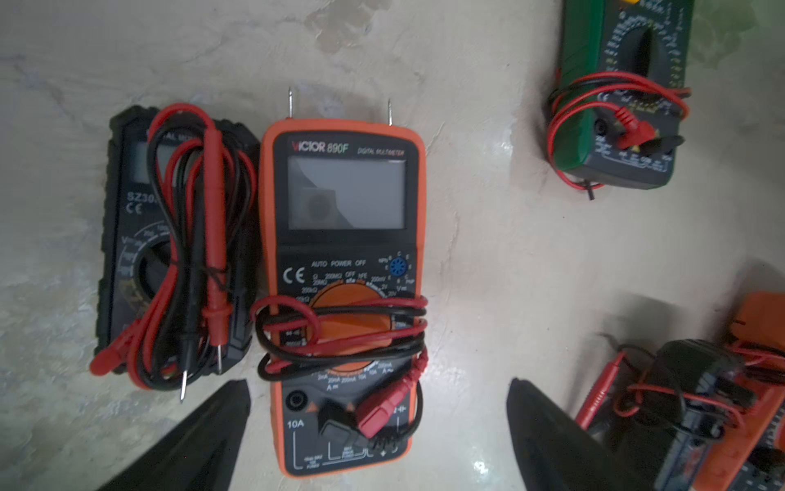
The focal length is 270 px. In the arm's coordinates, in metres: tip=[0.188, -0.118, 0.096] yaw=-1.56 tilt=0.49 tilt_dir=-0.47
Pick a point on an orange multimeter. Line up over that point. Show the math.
Orange multimeter: at (344, 293)
Spot straight below the gripper: (366, 353)
Error right in the picture ≈ -0.009 m
Error up in the picture ≈ 0.025 m
Picture right, in the arm's axes = (cos(yaw), sin(yaw)) = (cos(-1.56), sin(-1.56)) = (0.011, -1.000)
Picture up, in the arm's axes = (-sin(yaw), cos(yaw)) = (1.000, 0.011)
Move = error right × picture right + error up × picture up = -0.009 × (0.011, -1.000) + 0.025 × (1.000, 0.011) = (0.025, 0.009) m
Target = tip + move = (0.188, -0.118) + (0.025, 0.009) = (0.213, -0.109) m
Length of the move = √(0.025² + 0.009²) = 0.027 m
Lined up already (within 0.02 m)? 0.027 ≥ 0.02, so no
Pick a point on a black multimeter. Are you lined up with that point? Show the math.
Black multimeter: at (147, 221)
Spot straight below the gripper: (366, 353)
Error right in the picture ≈ -0.097 m
Error up in the picture ≈ 0.057 m
Picture right, in the arm's axes = (cos(yaw), sin(yaw)) = (cos(-1.56), sin(-1.56)) = (0.011, -1.000)
Picture up, in the arm's axes = (-sin(yaw), cos(yaw)) = (1.000, 0.011)
Move = error right × picture right + error up × picture up = -0.097 × (0.011, -1.000) + 0.057 × (1.000, 0.011) = (0.056, 0.098) m
Target = tip + move = (0.188, -0.118) + (0.056, 0.098) = (0.244, -0.020) m
Length of the move = √(0.056² + 0.098²) = 0.113 m
Lined up (within 0.02 m)? 0.113 ≥ 0.02, so no
